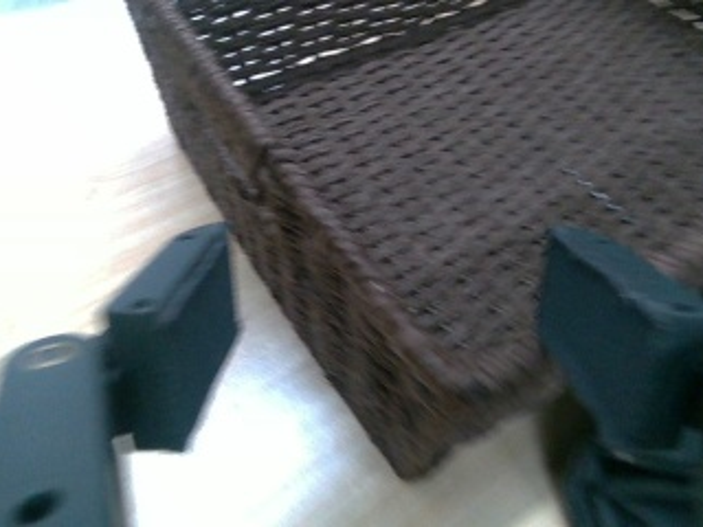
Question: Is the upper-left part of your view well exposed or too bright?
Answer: Too bright, washed out

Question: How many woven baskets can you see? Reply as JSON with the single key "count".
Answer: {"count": 1}

Question: how far away is the basket at column 464, row 165 from the spot at column 16, row 36
Give it in centimeters. Return JSON.
Answer: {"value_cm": 34.6}

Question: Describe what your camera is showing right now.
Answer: A dark brown woven basket sits on a pale, brightly lit surface, with parts of a dark gripper blurred in the foreground.

Question: Along the viewing direction, how far away is the spot at column 462, row 207? Give it in centimeters. Return JSON.
Answer: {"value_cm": 27.5}

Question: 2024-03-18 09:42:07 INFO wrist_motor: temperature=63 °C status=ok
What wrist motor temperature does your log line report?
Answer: 63 °C

Question: What depth does the camera see the basket at column 464, row 165 at? Give it in centimeters. Return JSON.
Answer: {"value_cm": 29.1}

